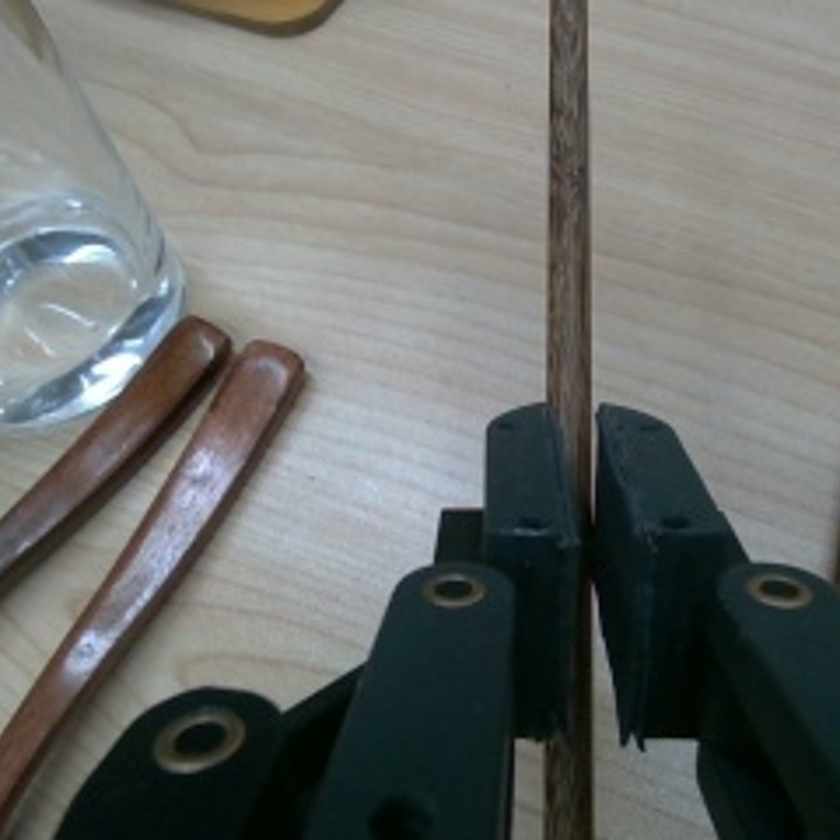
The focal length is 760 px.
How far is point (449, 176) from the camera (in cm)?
20.2
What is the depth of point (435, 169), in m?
0.204
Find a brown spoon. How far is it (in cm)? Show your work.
Location: (267, 376)
Opposite edges: (102, 587), (153, 619)
Size in the image = √((153 - 102)² + (619 - 587)²) = 60 px
Actual size ≈ 1.2 cm
Depth = focal length × actual size / size in the image = 760 × 1.2 / 60 = 15.2 cm
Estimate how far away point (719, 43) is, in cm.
21.9
